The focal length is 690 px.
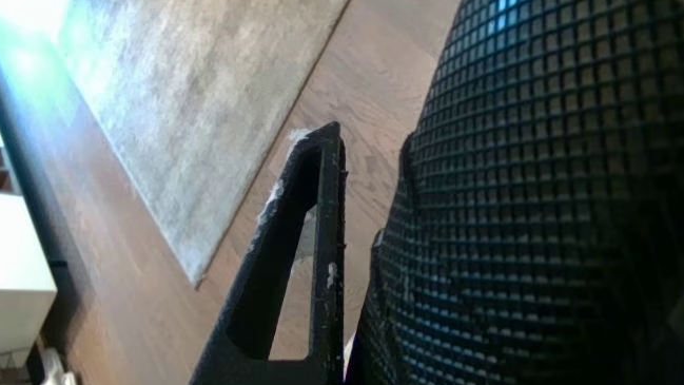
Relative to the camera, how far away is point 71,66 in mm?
2919

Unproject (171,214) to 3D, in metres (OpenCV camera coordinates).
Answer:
(-0.557, 0.070, 2.227)

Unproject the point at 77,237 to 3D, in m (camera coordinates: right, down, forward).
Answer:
(-1.036, 0.175, 2.674)

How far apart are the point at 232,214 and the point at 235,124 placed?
0.269m

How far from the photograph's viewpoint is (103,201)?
2.556 m

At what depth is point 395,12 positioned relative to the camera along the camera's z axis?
5.352 feet

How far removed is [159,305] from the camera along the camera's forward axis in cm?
221.1

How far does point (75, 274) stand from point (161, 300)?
63.7cm

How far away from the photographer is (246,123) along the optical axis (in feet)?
6.575

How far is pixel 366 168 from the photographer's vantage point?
63.34 inches

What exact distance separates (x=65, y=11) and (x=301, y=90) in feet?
5.625

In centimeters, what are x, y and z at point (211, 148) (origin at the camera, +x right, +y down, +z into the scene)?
(-40.5, -13.9, 211.0)

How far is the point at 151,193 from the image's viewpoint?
232.7 centimetres

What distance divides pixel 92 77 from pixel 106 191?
524 millimetres

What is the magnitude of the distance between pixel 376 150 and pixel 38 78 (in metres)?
2.193

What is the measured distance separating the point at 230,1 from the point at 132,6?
2.102 ft

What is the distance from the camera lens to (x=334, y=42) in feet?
5.811

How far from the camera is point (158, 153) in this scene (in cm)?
232.6
